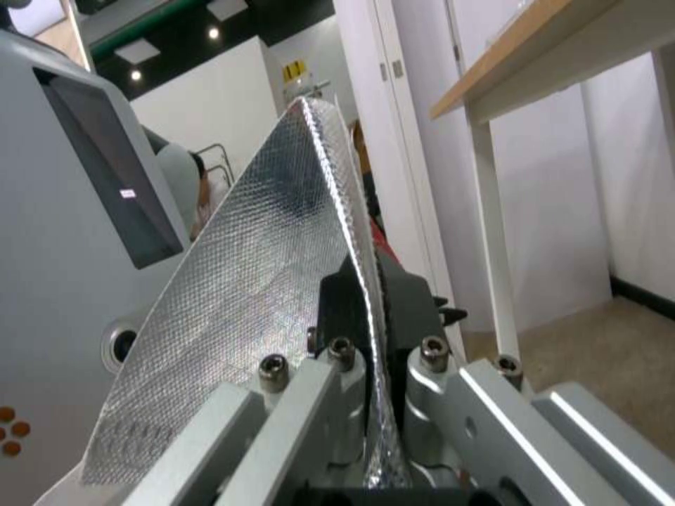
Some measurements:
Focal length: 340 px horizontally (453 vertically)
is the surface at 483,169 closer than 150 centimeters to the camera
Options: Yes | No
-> Yes
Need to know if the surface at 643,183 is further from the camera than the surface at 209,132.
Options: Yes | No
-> No
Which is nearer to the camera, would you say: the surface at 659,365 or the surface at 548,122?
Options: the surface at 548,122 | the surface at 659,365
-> the surface at 659,365
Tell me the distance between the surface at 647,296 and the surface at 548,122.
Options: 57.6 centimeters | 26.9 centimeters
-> 57.6 centimeters
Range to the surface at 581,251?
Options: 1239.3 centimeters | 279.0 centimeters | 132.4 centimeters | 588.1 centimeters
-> 132.4 centimeters
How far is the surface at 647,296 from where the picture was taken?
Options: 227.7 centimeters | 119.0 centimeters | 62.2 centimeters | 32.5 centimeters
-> 119.0 centimeters
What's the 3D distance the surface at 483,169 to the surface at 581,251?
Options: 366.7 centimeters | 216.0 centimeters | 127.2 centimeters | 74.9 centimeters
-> 74.9 centimeters
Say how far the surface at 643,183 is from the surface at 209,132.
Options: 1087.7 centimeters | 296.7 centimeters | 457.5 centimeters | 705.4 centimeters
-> 296.7 centimeters
